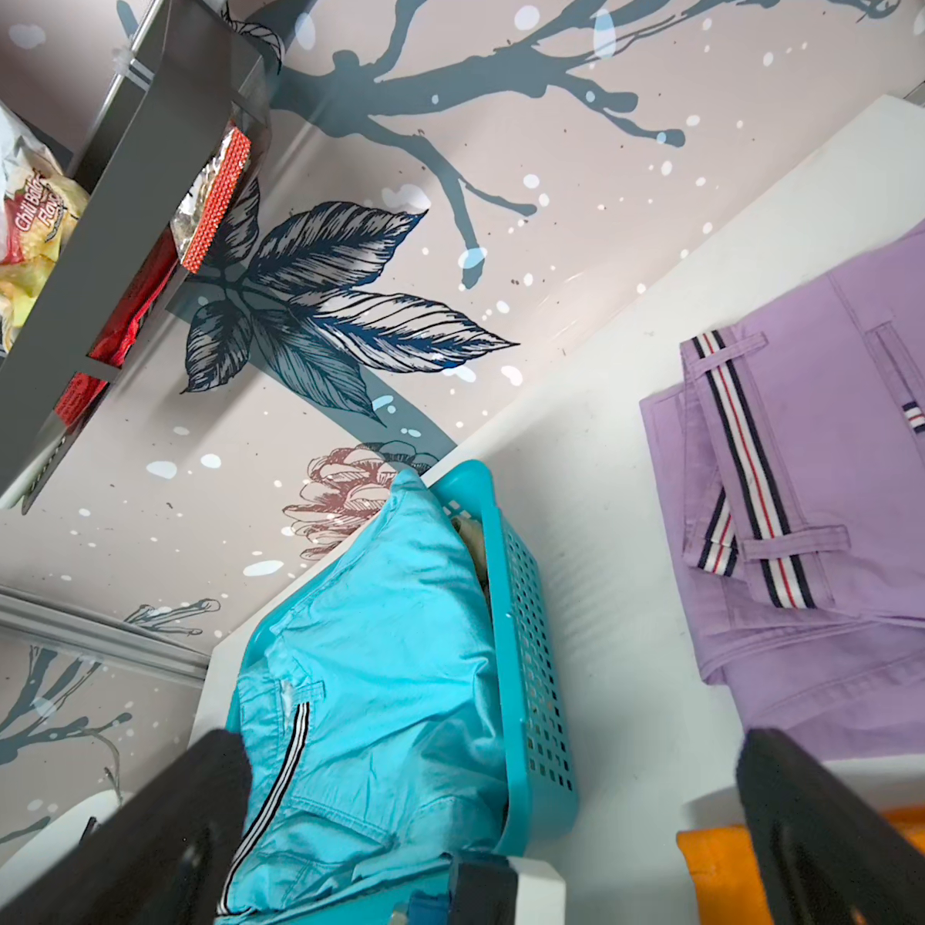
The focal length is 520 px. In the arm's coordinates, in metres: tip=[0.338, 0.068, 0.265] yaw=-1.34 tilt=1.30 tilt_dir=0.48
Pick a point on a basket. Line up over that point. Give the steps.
Basket: pixel (534, 724)
Where the gripper would land: (843, 881)
Gap right in the picture: about -0.120 m
Gap up in the picture: about 0.069 m
Picture right, in the arm's axes = (cos(yaw), sin(yaw)) = (cos(-1.34), sin(-1.34)) = (0.229, -0.973)
Picture up, in the arm's axes = (-sin(yaw), cos(yaw)) = (0.973, 0.229)
Move = gap right * picture right + gap up * picture up = -0.120 * (0.229, -0.973) + 0.069 * (0.973, 0.229) = (0.040, 0.133) m
New position = tip + move = (0.338, 0.068) + (0.040, 0.133) = (0.378, 0.201) m
Length of the move = sqrt(0.040^2 + 0.133^2) = 0.139 m
Already lined up (within 0.02 m)? 0.139 >= 0.02, so no
